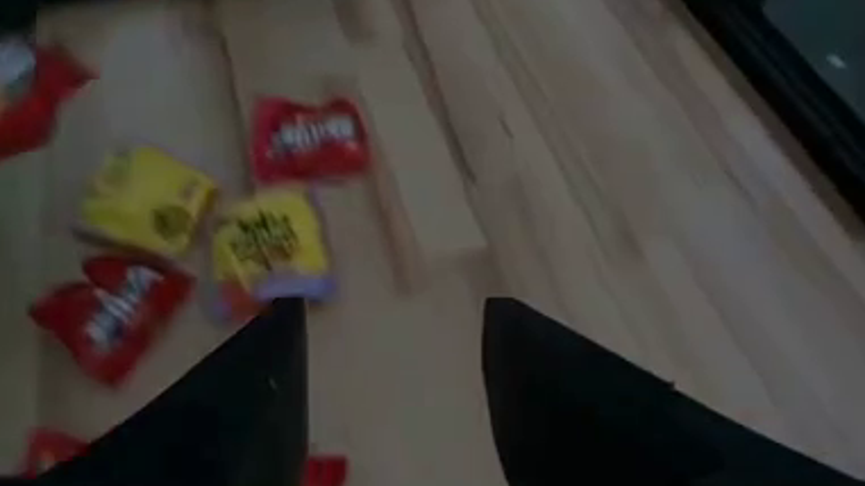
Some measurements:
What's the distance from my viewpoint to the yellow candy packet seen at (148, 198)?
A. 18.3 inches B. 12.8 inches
A

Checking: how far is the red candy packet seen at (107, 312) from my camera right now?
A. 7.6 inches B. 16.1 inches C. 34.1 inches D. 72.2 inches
B

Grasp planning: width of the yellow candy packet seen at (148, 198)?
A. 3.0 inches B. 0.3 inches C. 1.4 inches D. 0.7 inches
A

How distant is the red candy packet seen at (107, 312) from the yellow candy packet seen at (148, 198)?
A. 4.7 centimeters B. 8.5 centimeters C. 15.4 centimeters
B

